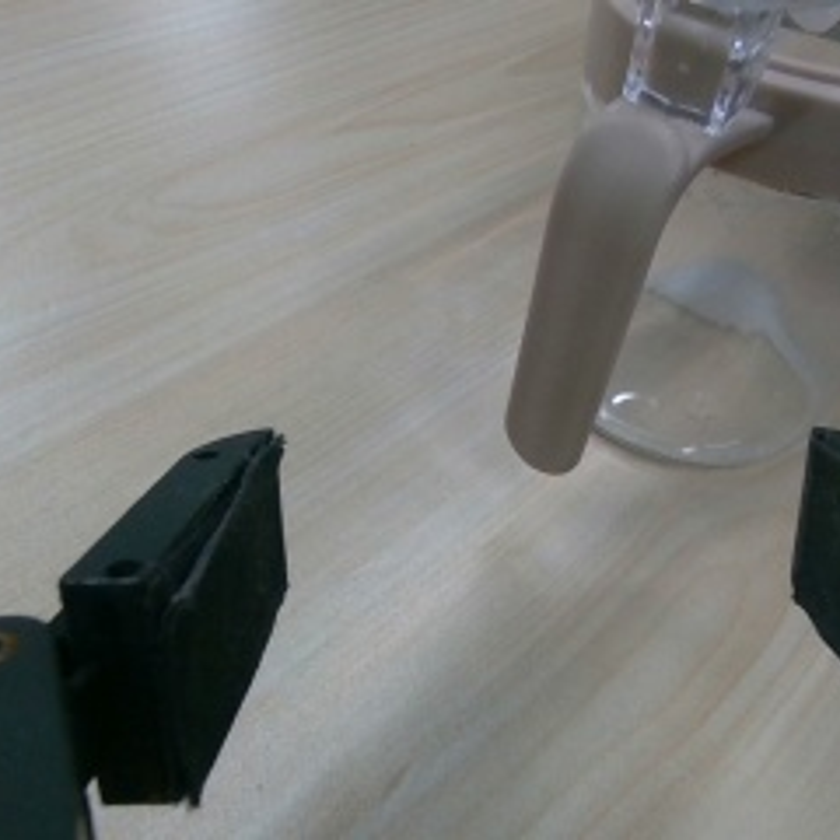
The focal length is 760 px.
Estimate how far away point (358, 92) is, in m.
0.29
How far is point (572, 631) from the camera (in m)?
0.15
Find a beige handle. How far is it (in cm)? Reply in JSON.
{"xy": [642, 152], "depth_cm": 10.7}
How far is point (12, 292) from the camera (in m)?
0.20
